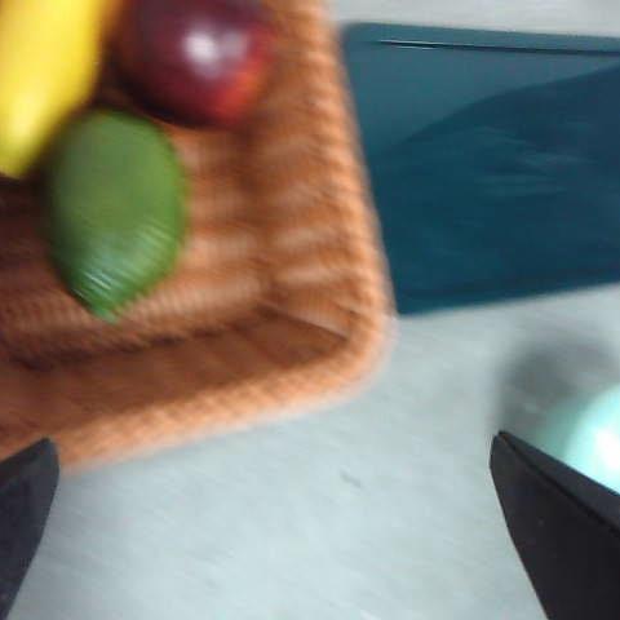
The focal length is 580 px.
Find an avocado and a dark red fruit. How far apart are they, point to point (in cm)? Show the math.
Avocado: at (116, 211), depth ≈ 23.0 cm
Dark red fruit: at (198, 51), depth ≈ 23.7 cm
Offset in the image plane ≈ 7.3 cm
Depth offset = 23.7 - 23.0 = 0.7 cm
Total distance = sqrt(offset in the image plane^2 + depth offset^2) = sqrt(7.3^2 + 0.7^2) = 7.3 cm
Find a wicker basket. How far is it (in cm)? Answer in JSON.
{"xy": [357, 336], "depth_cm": 25.6}
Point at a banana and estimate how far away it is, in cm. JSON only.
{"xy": [22, 76], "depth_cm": 23.4}
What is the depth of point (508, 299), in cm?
36.0
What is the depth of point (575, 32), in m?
0.40
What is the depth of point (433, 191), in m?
0.35
